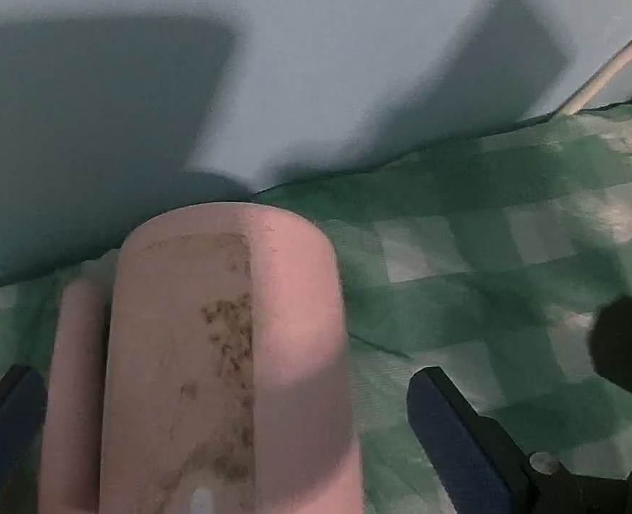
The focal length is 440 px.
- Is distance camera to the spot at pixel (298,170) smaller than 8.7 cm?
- Nope.
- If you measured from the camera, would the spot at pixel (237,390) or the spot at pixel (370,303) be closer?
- The spot at pixel (237,390).
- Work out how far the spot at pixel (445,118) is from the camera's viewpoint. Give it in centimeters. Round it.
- 19 cm.
